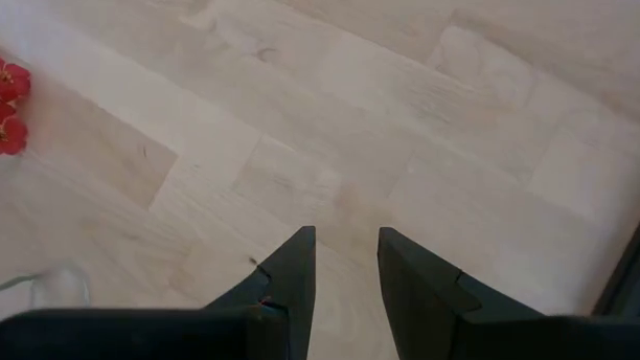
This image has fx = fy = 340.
**Straight-line distance, the point at (610, 292) to the point at (9, 170)? Give it in centimetres. Answer in JSON.**
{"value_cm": 44.3}

**What's the range from the camera to the point at (334, 25)? Give it in centimetres. Answer in JSON.**
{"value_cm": 24.8}

**Give me the range from the camera to the point at (9, 170). Give it in centimetres. Answer in JSON.**
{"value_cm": 28.1}

**closest to cam between the point at (109, 200) and the point at (610, 292)? Answer in JSON.**
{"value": "point at (610, 292)"}

**the point at (88, 66) vs the point at (592, 36), which is further away
Answer in JSON.**
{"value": "point at (88, 66)"}

**If you measured straight from the point at (88, 66) to the point at (109, 200) with a ruler, what would you get? Give it in centimetres. Answer in JSON.**
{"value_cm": 11.9}

